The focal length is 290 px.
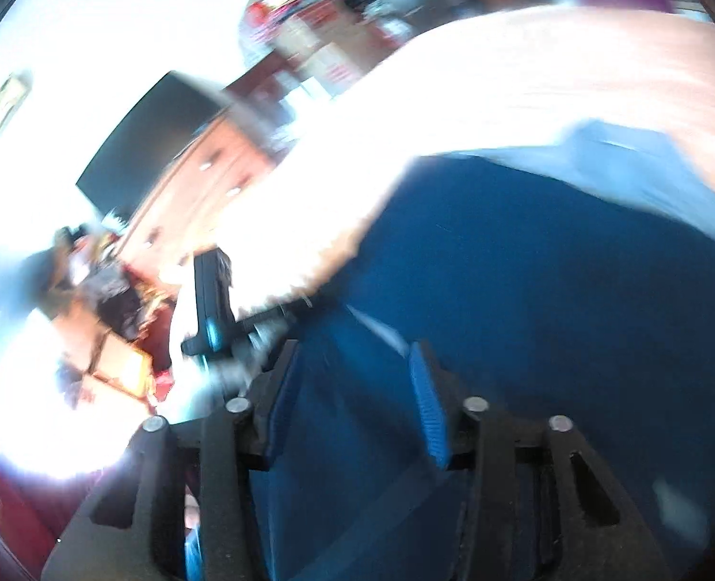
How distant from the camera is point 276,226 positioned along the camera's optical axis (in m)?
0.561

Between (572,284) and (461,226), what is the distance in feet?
0.421

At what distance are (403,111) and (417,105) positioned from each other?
3.3 cm

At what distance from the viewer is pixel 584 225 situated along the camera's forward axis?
0.624ft

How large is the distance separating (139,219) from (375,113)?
1.117 meters

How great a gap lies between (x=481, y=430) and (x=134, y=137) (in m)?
1.818

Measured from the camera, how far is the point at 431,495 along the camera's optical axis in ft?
0.529

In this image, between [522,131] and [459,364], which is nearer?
[459,364]

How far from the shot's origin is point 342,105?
30.42 inches

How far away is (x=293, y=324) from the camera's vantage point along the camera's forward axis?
34.6 cm

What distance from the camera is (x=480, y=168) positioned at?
11.87 inches

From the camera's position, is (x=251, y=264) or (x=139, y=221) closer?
(x=251, y=264)

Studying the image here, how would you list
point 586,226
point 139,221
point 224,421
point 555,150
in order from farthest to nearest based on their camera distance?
point 139,221 > point 555,150 > point 586,226 > point 224,421

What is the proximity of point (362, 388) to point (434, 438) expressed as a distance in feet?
0.553

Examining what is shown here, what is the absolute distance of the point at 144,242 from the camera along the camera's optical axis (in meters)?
1.070

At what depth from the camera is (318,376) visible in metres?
0.278

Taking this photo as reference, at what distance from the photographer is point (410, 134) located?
1.494 ft

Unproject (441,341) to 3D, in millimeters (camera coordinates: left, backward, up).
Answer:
(-67, -227, -41)

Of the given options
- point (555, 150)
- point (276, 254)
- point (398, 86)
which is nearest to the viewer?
point (555, 150)

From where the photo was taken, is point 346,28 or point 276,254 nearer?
point 276,254

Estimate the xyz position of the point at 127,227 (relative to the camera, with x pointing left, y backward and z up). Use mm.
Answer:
(1099, -1067, 287)

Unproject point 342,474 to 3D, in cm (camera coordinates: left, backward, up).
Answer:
(1.2, -20.5, -14.9)

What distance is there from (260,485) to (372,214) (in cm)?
35.3
